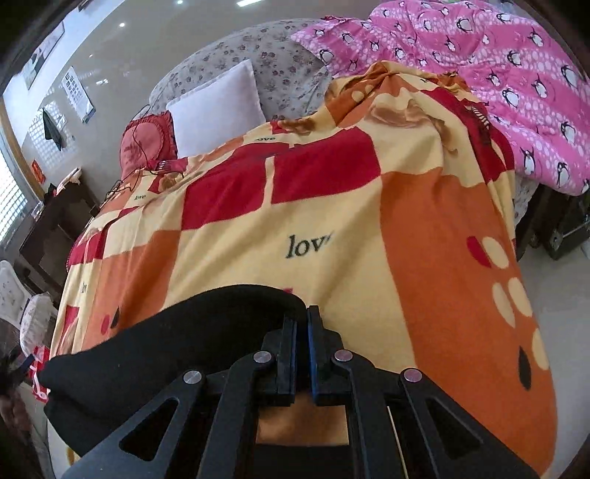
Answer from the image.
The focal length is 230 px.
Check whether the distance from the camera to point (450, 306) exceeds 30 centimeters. No.
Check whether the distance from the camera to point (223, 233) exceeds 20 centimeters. Yes.
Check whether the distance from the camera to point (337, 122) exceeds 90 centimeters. No.
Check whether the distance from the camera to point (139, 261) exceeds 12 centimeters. Yes.
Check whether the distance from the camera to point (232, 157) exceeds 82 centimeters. No.
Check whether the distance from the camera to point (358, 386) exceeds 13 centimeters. No.
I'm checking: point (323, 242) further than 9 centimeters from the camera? Yes.
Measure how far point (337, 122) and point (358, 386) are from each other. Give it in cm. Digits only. 58.7
